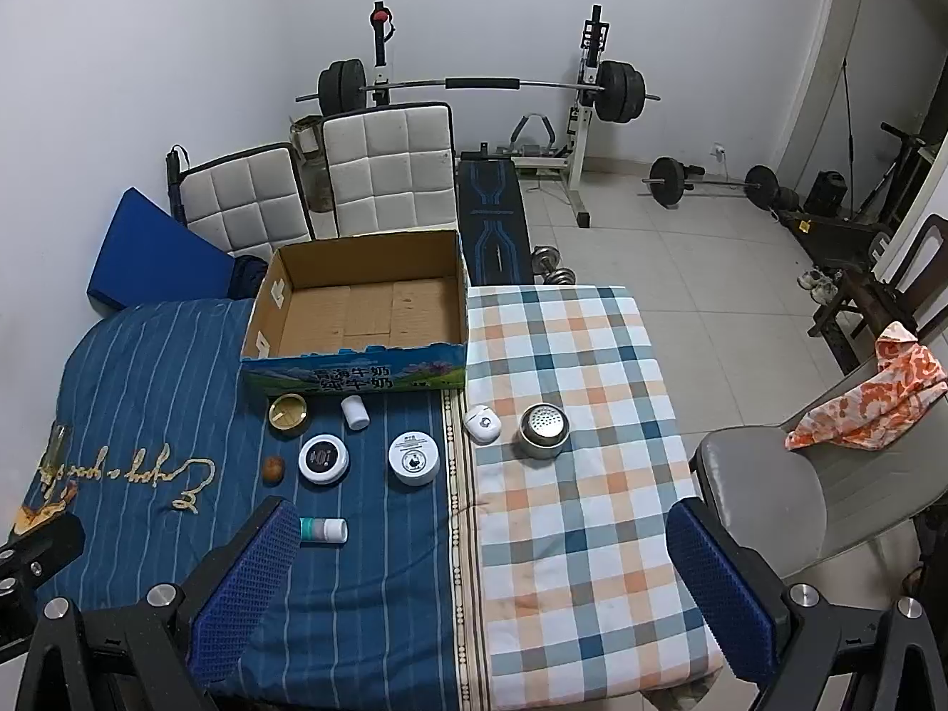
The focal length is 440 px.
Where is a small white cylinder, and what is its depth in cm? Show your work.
Pixel: (413, 454)
Opposite edges: (414, 431), (414, 485)
Size in pixels = 485 − 431 = 54 px
Real size ≈ 7.4 cm
Depth = focal length × real size ÷ size in pixels = 440 × 7.4 ÷ 54 = 60.3 cm
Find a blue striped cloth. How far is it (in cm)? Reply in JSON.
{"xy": [357, 631], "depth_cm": 45.1}
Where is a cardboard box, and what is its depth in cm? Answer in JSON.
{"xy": [369, 313], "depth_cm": 73.9}
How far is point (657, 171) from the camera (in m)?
2.168
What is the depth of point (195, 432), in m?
0.592
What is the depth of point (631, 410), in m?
0.647
